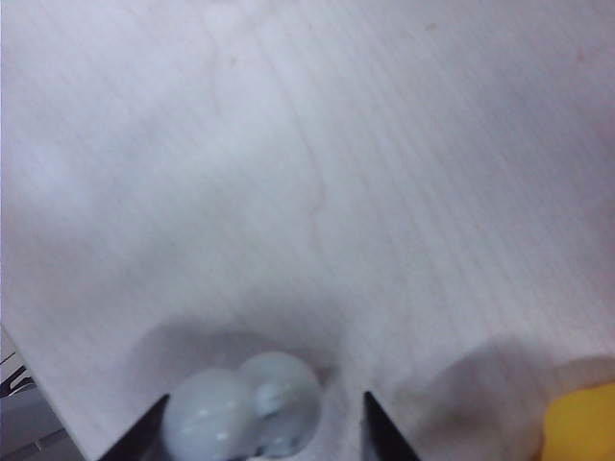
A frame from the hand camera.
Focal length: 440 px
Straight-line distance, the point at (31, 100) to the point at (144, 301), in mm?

66

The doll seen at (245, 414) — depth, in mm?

88

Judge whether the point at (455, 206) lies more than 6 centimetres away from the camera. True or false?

True

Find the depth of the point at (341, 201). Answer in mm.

115

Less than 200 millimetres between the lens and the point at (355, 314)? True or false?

True

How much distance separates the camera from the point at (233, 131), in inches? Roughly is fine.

5

